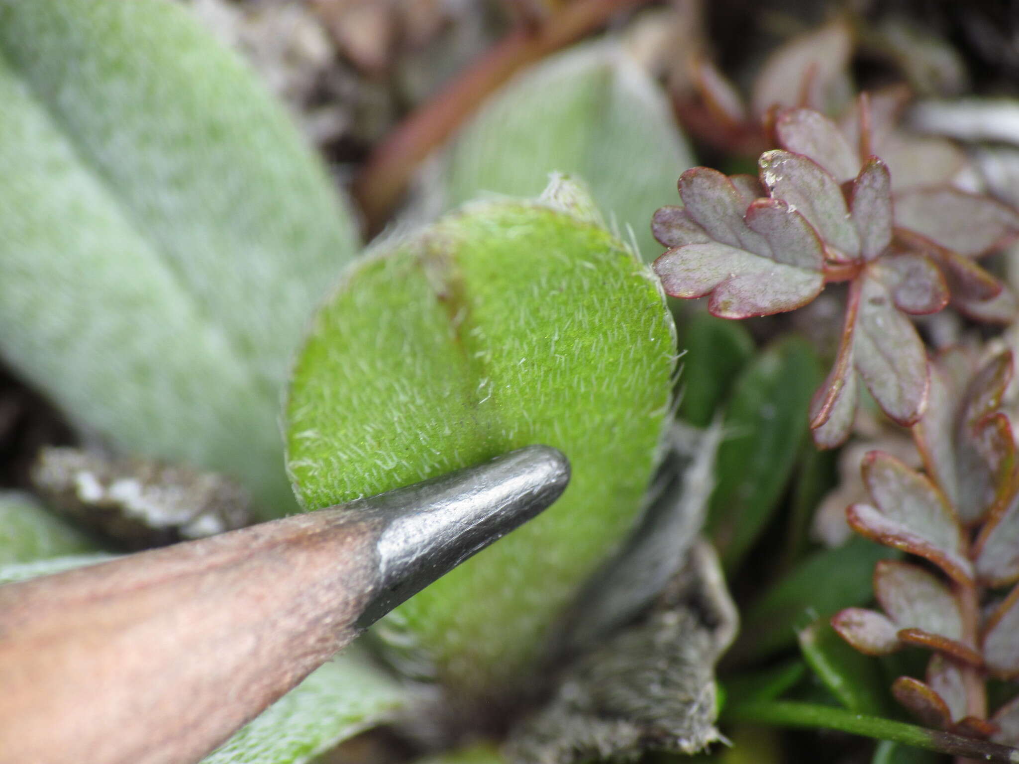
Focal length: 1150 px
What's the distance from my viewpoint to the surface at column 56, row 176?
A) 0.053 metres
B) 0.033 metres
B
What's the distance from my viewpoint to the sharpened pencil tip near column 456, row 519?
0.023 metres
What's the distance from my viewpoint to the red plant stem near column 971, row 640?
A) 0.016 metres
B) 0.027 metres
B
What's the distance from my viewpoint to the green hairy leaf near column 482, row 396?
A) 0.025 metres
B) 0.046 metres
A
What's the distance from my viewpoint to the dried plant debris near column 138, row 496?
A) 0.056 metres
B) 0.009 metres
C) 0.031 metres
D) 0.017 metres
C
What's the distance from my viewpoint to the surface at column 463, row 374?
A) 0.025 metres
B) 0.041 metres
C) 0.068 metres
A
